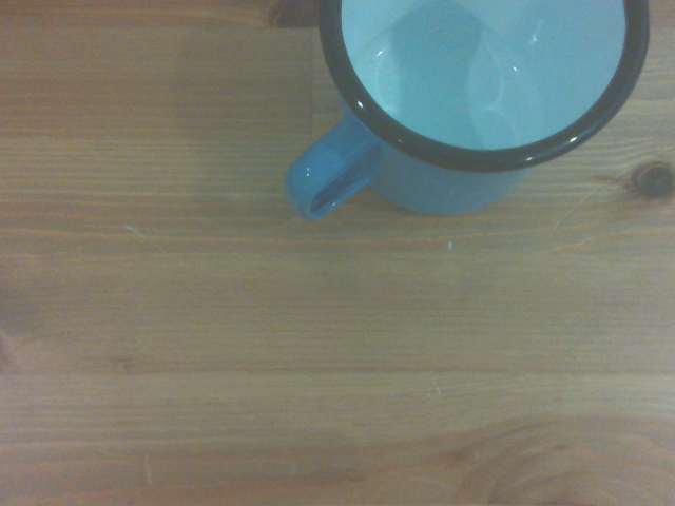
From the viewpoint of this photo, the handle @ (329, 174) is 18 cm away.
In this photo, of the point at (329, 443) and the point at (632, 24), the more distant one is the point at (329, 443).
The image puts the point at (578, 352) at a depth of 24 cm.
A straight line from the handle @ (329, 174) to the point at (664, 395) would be 15 cm long.
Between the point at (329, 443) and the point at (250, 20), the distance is 17 cm.
